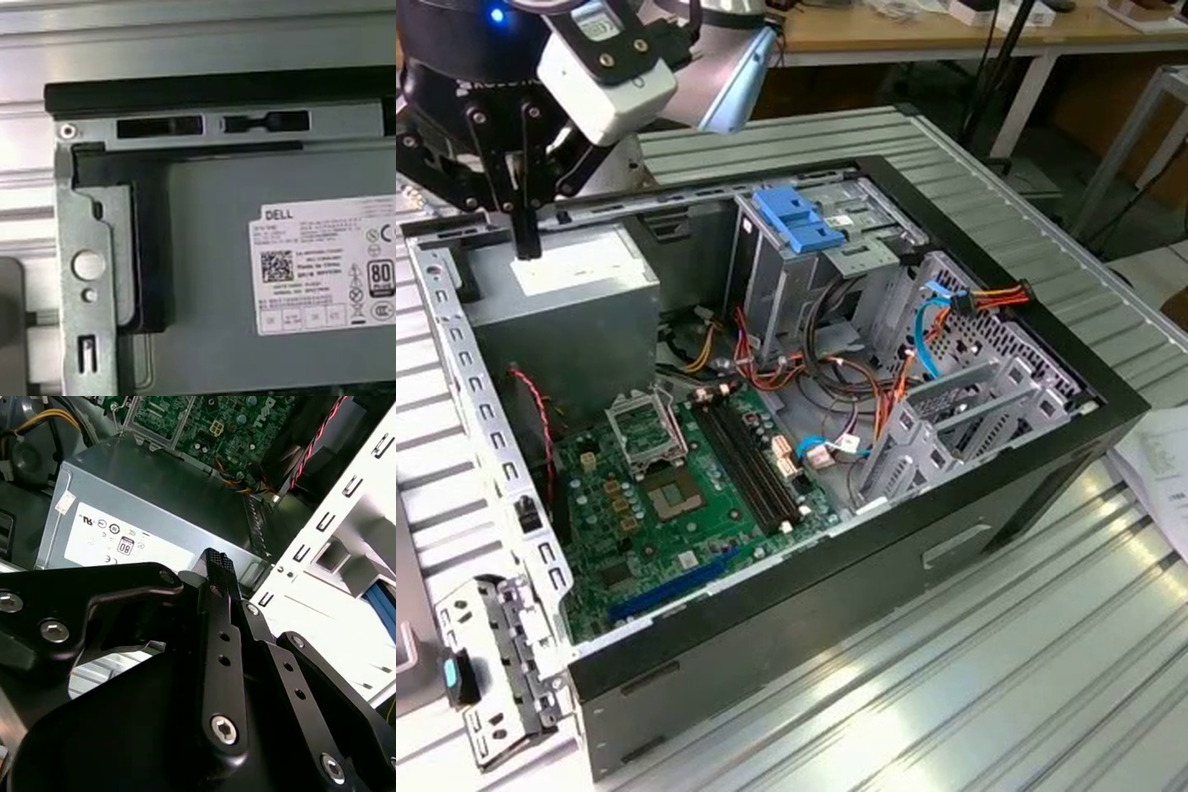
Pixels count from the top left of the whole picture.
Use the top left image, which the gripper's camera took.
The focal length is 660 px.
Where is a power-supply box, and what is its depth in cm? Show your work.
Location: (363, 266)
Edges: (317, 146), (335, 381)
Size in pixels = sqrt((335 - 317)^2 + (381 - 146)^2) = 236 px
Physical size: about 7.8 cm
Depth = focal length * physical size / size in pixels = 660 * 7.8 / 236 = 21.8 cm
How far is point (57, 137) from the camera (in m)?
0.207
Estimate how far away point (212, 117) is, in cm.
20.7
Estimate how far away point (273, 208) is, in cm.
21.6
